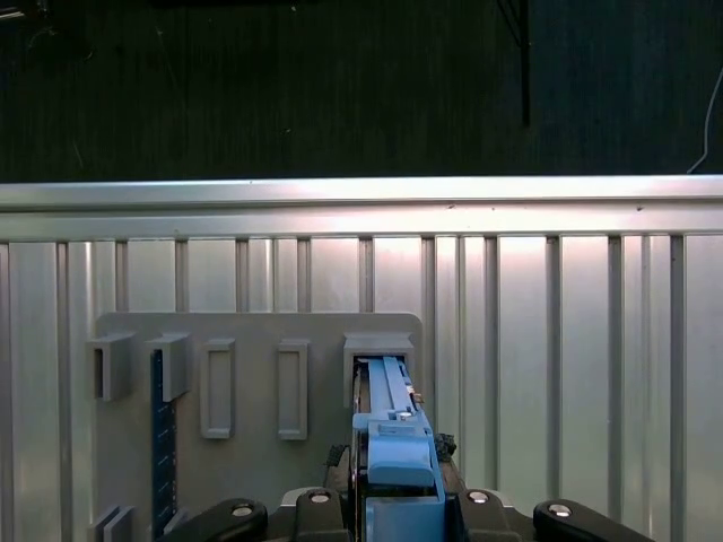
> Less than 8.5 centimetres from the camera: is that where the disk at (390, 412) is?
no
